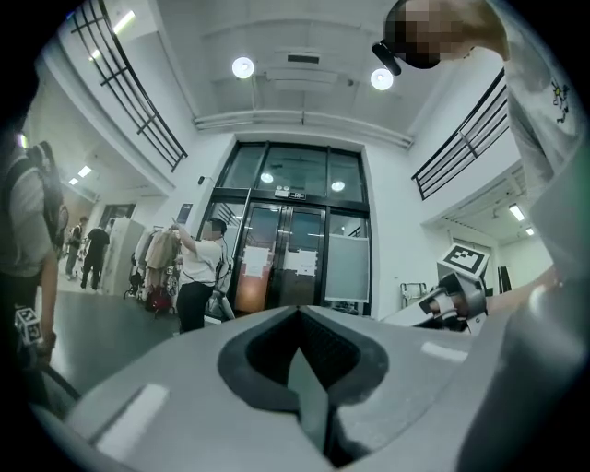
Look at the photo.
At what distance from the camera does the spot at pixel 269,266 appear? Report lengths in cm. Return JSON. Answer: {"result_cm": 222.2}
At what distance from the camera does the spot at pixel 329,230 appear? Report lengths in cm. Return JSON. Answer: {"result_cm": 242.6}
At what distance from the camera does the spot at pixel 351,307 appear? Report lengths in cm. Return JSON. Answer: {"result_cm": 208.5}
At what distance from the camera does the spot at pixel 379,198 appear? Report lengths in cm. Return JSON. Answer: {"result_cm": 234.0}
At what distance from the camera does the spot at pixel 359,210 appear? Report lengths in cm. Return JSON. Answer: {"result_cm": 251.6}
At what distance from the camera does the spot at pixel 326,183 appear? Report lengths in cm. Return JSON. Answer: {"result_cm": 272.6}
